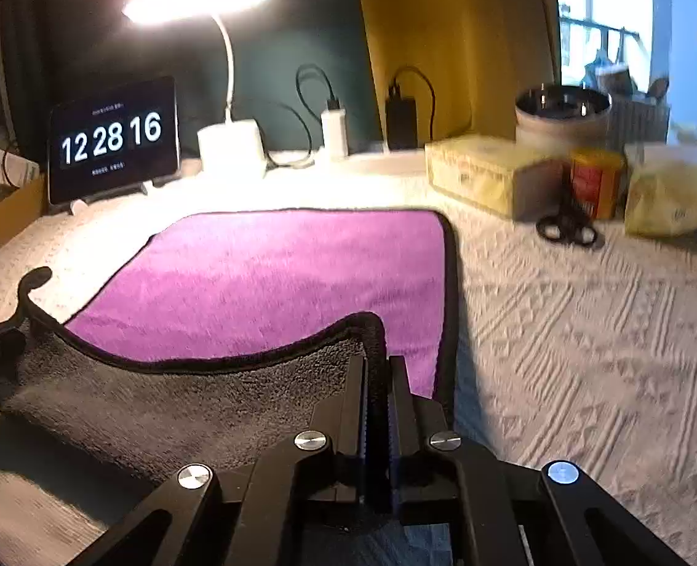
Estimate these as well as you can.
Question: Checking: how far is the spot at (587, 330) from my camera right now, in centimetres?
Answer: roughly 20.0 centimetres

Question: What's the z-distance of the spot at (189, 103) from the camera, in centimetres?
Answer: roughly 52.3 centimetres

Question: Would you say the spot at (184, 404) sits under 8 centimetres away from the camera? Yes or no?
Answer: no

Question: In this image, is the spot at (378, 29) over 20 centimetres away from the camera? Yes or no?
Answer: yes

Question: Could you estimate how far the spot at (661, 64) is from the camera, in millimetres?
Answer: roughly 1292 millimetres

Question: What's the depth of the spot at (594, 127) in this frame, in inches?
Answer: roughly 12.2 inches

